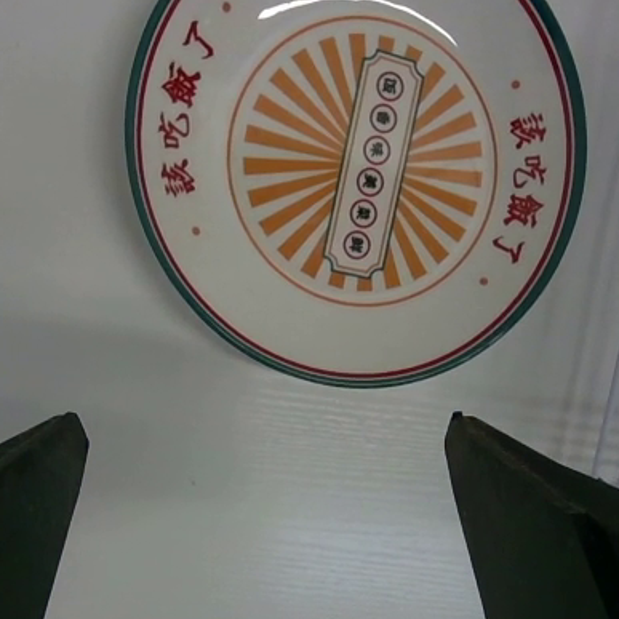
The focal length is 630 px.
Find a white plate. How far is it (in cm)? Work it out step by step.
Position in the image: (357, 141)
Edges: (131, 175), (583, 175)
Span in pixels = 583 - 131 = 452 px
True span: about 19.7 cm
Distance from the camera = focal length * true span / span in pixels = 630 * 19.7 / 452 = 27.5 cm
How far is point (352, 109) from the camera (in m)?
0.271
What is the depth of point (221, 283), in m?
0.260
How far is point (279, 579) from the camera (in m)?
0.294
